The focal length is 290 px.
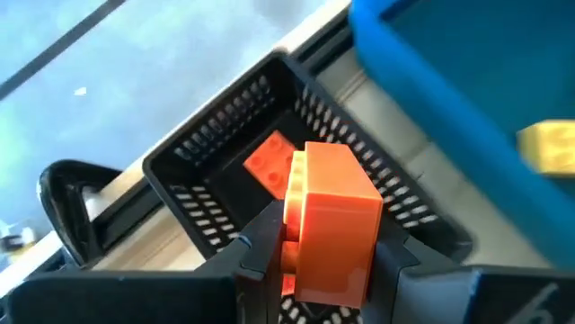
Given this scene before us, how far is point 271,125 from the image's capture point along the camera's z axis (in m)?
0.221

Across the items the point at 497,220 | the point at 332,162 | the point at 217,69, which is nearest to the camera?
the point at 332,162

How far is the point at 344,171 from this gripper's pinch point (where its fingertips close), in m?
0.025

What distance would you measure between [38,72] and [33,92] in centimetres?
9.8

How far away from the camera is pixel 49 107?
1.233 metres

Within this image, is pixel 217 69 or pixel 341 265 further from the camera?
pixel 217 69

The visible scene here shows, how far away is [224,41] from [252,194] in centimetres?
114.1

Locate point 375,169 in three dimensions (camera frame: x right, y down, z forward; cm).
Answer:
(5.1, 0.3, 17.3)

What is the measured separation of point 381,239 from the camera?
2.92 inches

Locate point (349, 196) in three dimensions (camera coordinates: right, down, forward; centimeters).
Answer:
(1.5, 0.8, 7.4)

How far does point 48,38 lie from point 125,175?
1573mm

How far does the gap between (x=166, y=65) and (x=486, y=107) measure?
125.2cm

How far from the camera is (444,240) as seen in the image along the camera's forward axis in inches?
6.07

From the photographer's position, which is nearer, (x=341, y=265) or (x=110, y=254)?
(x=341, y=265)

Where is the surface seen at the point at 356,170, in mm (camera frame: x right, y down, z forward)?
(22, 2, 95)

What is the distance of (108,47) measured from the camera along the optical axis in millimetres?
1264

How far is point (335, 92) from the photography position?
0.224 meters

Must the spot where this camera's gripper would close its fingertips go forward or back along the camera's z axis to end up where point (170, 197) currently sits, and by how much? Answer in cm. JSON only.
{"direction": "forward", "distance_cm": 5.8}

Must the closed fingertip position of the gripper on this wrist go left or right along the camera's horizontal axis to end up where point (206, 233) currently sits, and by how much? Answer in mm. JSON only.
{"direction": "left", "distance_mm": 59}

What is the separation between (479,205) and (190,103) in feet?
3.698

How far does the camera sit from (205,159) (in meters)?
0.206

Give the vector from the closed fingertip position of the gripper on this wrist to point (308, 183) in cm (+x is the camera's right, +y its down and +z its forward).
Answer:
(-0.5, -1.4, -3.0)

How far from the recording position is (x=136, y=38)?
1.256 meters

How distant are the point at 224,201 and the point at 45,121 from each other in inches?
56.19

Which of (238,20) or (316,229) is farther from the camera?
(238,20)

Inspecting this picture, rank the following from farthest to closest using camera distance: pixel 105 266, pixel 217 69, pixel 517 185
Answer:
1. pixel 217 69
2. pixel 105 266
3. pixel 517 185

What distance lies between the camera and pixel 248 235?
7.6 centimetres
